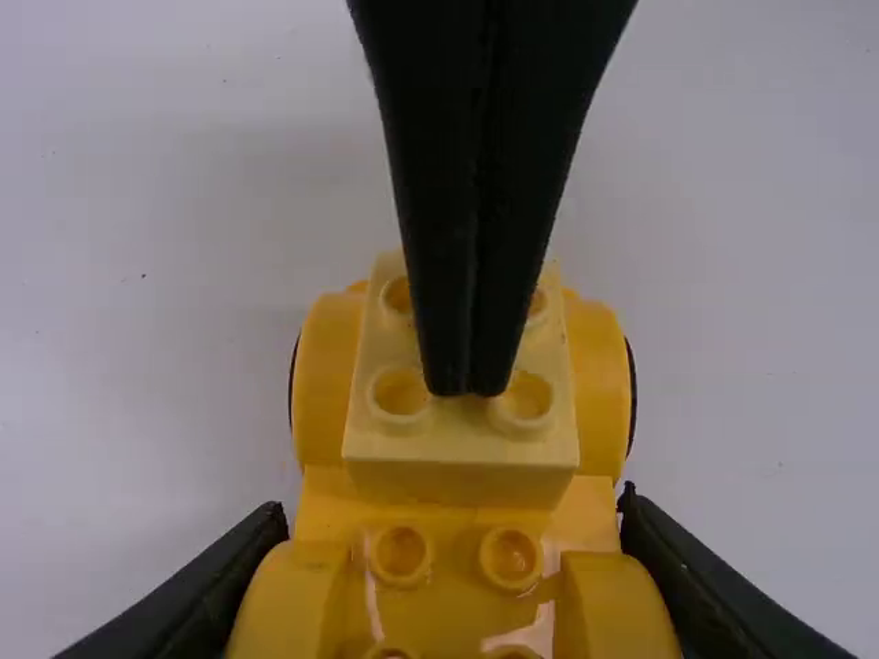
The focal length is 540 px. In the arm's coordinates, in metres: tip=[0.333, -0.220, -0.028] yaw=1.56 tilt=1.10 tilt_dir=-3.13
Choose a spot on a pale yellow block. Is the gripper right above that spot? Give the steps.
Pale yellow block: at (462, 442)
Spot straight below the gripper: (454, 529)
Offset right in the image ≈ 0.003 m
Offset up in the image ≈ 0.002 m
Image right, in the arm's axes = (cos(yaw), sin(yaw)) = (cos(1.56), sin(1.56)) = (0.011, 1.000)
Image up, in the arm's axes = (-sin(yaw), cos(yaw)) = (-1.000, 0.011)
Move = offset right · image right + offset up · image up = 0.003 · (0.011, 1.000) + 0.002 · (-1.000, 0.011) = (-0.002, 0.003) m
Target = tip + move = (0.333, -0.220) + (-0.002, 0.003) = (0.331, -0.217) m
Distance to move = √((-0.002)² + 0.003²) = 0.004 m
Lined up (within 0.02 m)? 0.004 < 0.02, so yes
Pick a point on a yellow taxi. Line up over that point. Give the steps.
Yellow taxi: at (459, 532)
Spot straight below the gripper: (454, 529)
Offset right in the image ≈ 0.001 m
Offset up in the image ≈ -0.005 m
Image right, in the arm's axes = (cos(yaw), sin(yaw)) = (cos(1.56), sin(1.56)) = (0.011, 1.000)
Image up, in the arm's axes = (-sin(yaw), cos(yaw)) = (-1.000, 0.011)
Move = offset right · image right + offset up · image up = 0.001 · (0.011, 1.000) + (-0.005) · (-1.000, 0.011) = (0.005, 0.001) m
Target = tip + move = (0.333, -0.220) + (0.005, 0.001) = (0.338, -0.219) m
Distance to move = √(0.005² + 0.001²) = 0.005 m
Lined up before moving (within 0.02 m)? 0.005 < 0.02, so yes
